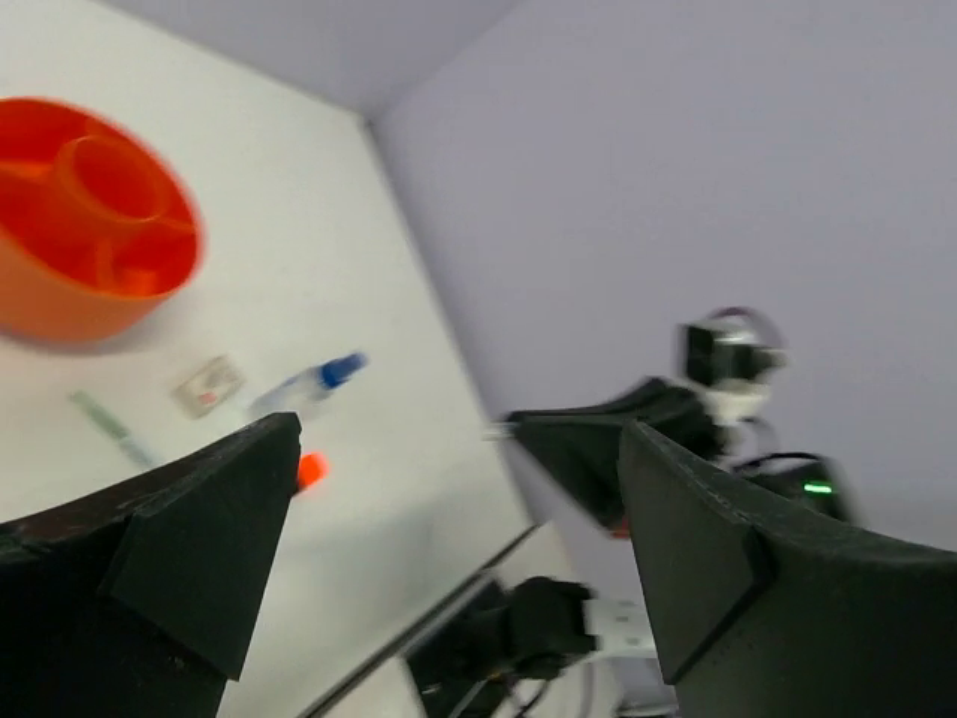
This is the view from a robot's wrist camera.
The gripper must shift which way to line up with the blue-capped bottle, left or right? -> Pretty sure it's left.
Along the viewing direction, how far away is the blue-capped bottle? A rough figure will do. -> Around 49 centimetres.
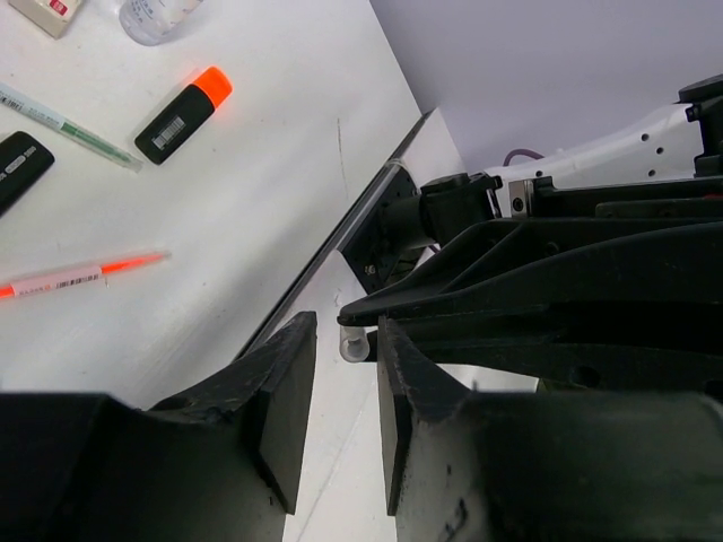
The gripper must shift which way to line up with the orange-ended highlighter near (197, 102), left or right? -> Pretty sure it's left.
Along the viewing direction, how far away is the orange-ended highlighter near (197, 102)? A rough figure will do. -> Around 35 centimetres.
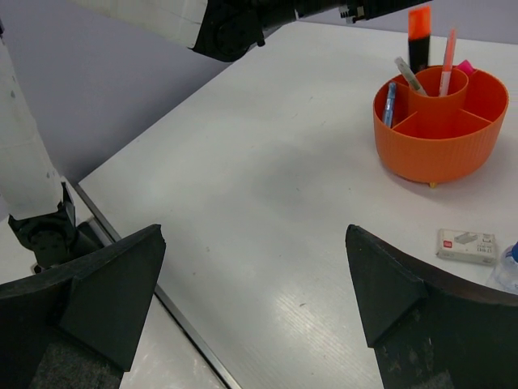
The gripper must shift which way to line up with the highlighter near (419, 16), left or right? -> Pretty sure it's right.
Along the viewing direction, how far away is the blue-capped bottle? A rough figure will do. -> Around 27 centimetres.
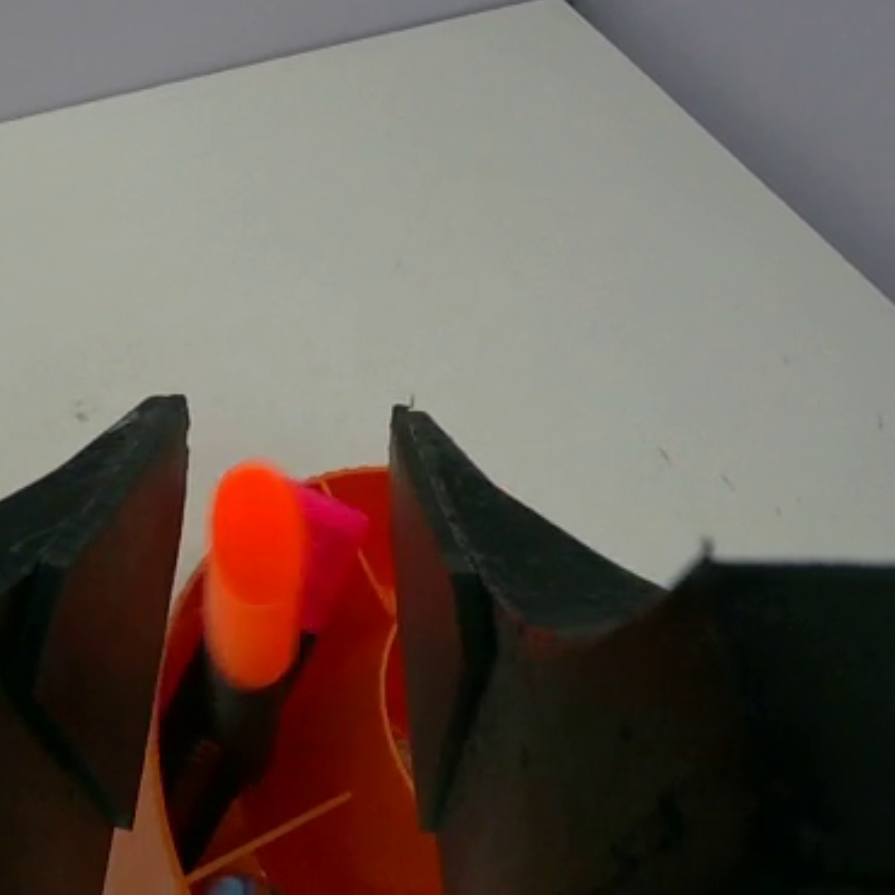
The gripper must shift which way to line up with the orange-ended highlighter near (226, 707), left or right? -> Pretty sure it's left.
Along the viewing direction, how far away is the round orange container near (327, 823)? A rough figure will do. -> Around 21 centimetres.
